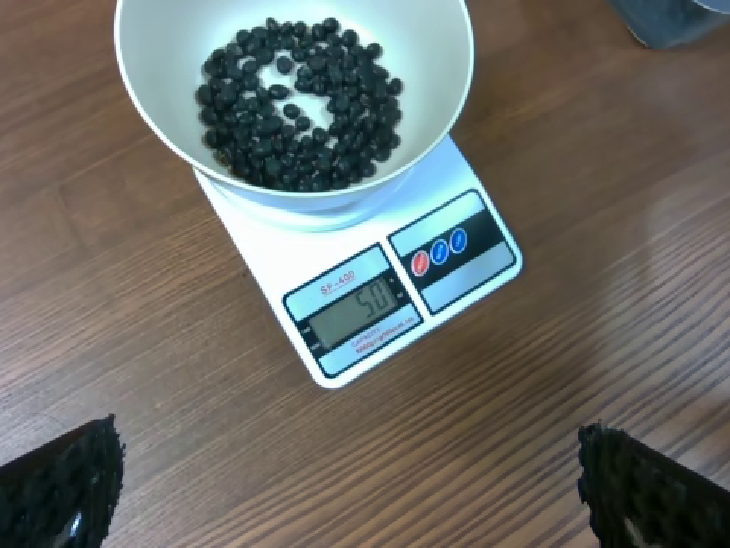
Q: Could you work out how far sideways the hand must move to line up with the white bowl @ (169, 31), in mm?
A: Left by 100 mm
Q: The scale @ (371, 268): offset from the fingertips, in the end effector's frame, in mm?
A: Right by 6 mm, down by 54 mm, forward by 196 mm
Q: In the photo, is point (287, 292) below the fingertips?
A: No
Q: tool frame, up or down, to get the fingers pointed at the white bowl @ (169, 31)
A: Up
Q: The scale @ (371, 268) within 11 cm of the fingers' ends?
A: No
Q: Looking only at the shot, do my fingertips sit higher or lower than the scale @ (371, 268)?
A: Lower
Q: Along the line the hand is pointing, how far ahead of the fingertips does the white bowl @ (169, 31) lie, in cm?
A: 21.4 cm
